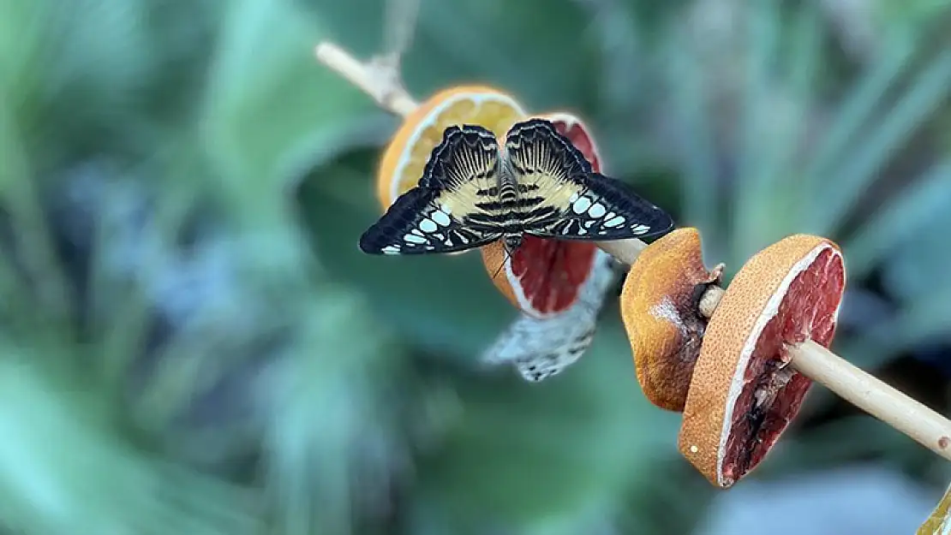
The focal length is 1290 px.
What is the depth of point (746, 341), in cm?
32.2
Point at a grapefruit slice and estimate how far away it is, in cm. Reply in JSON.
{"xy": [758, 354], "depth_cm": 33.0}
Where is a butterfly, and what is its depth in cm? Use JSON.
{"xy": [511, 196], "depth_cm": 36.1}
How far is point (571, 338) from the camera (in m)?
0.407
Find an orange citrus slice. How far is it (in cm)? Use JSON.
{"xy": [546, 259], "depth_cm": 40.0}
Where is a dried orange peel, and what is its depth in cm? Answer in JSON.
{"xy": [666, 315], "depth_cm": 34.1}
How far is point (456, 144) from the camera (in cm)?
36.0
